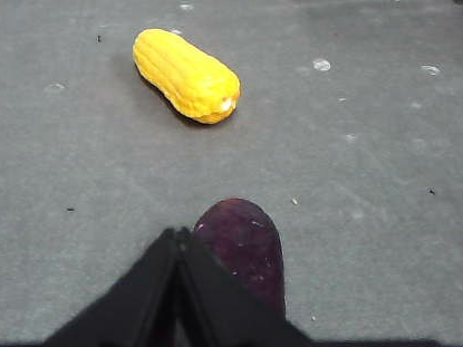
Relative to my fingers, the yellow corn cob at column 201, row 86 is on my right.
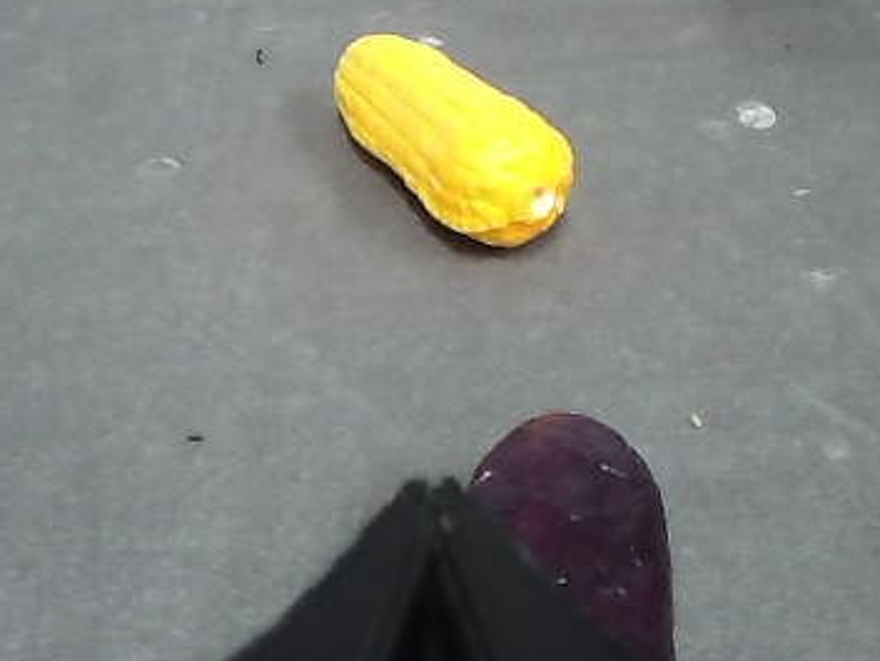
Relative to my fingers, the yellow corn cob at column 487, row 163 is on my right.
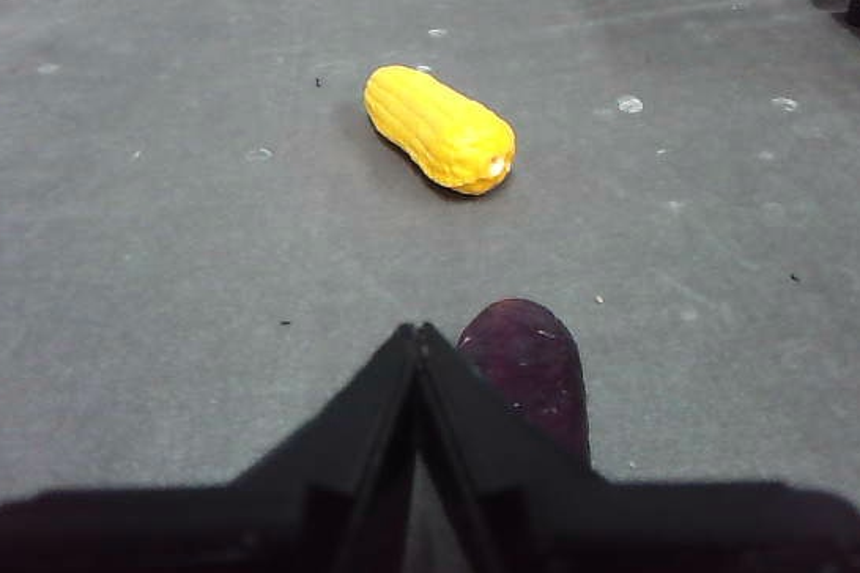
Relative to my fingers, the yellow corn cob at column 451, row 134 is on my right.
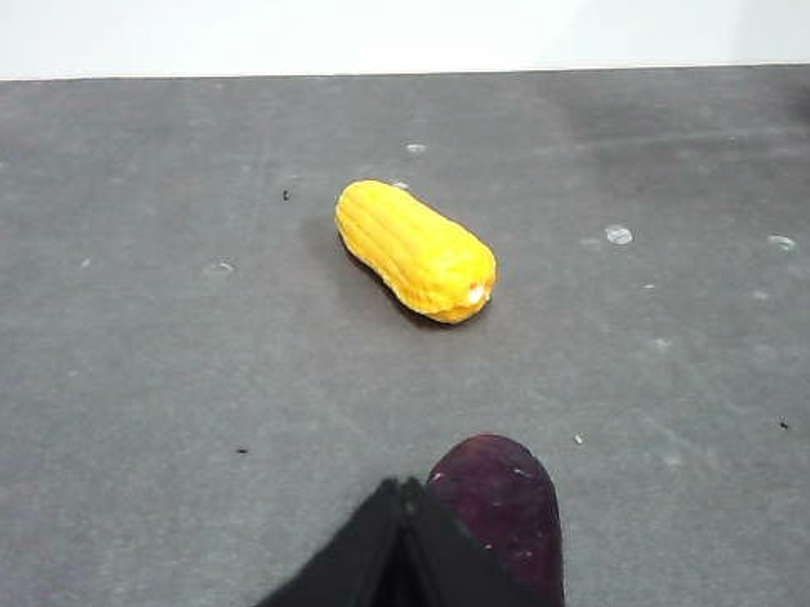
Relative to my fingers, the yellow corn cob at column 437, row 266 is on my right.
